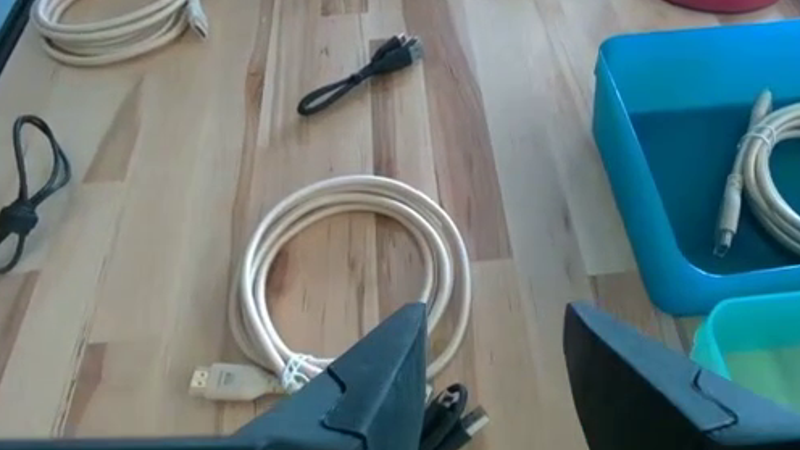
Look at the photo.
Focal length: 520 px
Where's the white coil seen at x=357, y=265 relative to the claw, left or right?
left

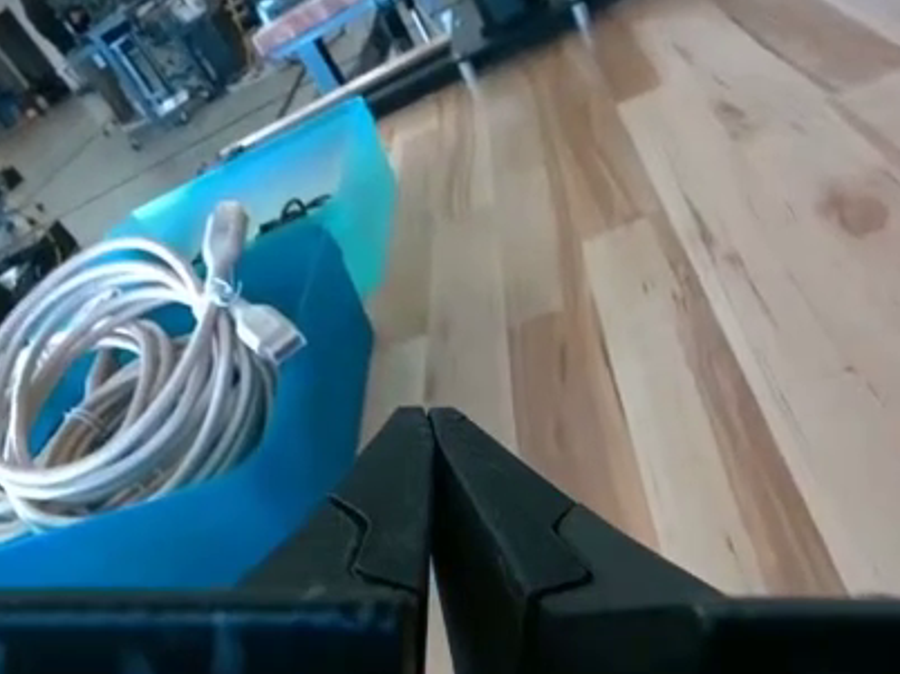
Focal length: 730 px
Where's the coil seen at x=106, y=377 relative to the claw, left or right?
left

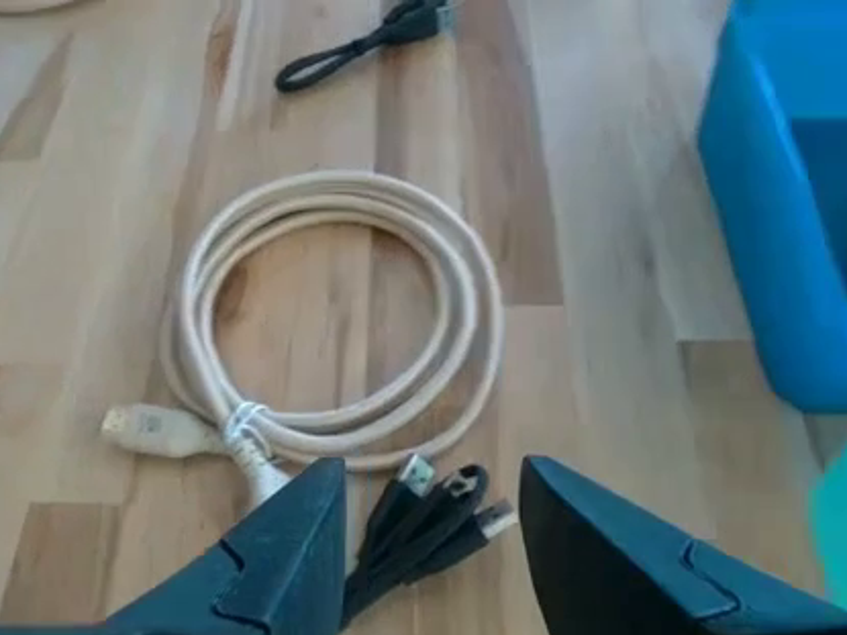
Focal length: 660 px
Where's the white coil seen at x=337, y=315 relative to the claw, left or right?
left

